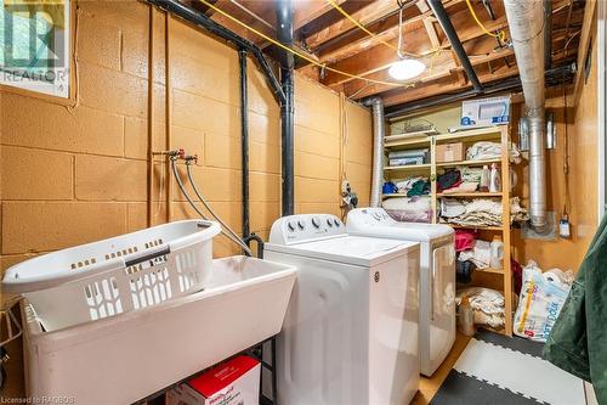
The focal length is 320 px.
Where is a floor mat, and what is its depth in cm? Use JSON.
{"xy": [506, 375], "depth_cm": 165.5}
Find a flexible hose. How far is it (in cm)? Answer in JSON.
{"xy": [202, 214], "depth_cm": 147.8}
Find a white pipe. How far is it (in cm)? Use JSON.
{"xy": [378, 150], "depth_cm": 257.0}
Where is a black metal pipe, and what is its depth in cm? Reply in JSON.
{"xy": [245, 139], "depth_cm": 164.6}
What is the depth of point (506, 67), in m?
2.11
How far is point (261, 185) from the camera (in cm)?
176.5
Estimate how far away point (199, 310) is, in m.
1.03
